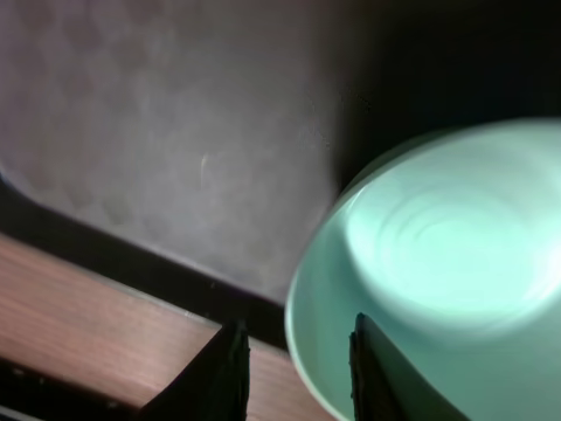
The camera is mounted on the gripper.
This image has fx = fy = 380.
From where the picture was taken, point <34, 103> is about 5.7 in away.
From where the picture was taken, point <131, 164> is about 5.9 in away.
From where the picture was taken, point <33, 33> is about 5.3 in away.
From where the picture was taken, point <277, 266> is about 6.3 in away.
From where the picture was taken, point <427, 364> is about 5.7 in away.
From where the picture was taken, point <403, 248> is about 5.5 in away.
